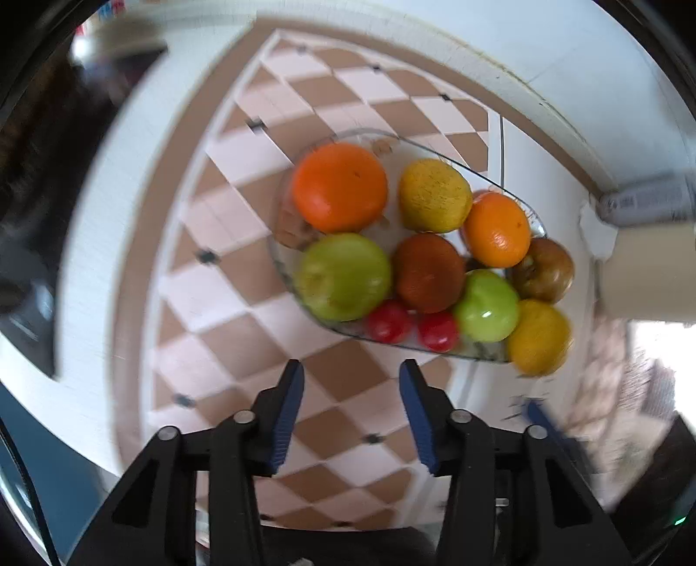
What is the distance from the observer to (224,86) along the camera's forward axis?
17.6 cm

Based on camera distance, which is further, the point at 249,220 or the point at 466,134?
the point at 466,134

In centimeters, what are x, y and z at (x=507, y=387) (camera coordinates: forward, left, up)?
(24.7, -17.5, -10.3)

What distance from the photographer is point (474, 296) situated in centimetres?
17.6

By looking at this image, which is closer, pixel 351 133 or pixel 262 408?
pixel 262 408

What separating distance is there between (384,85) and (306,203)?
0.599 ft

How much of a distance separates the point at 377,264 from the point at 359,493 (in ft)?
0.734

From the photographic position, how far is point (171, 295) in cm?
17.7

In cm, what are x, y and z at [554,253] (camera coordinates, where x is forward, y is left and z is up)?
(17.9, -17.7, 3.7)

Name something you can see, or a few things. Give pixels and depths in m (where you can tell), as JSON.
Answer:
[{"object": "fruits", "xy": [426, 244], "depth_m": 0.162}, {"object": "glass dish", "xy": [279, 257]}, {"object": "checkered counter", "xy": [244, 305], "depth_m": 0.190}]

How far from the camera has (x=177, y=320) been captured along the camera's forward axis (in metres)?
0.179

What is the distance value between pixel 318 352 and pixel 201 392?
0.345 ft

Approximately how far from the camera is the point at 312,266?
5.77 inches

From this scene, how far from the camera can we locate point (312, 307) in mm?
156

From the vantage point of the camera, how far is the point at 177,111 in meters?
0.168

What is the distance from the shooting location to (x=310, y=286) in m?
0.149

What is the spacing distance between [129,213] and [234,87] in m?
0.152

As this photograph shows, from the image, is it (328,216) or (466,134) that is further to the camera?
(466,134)
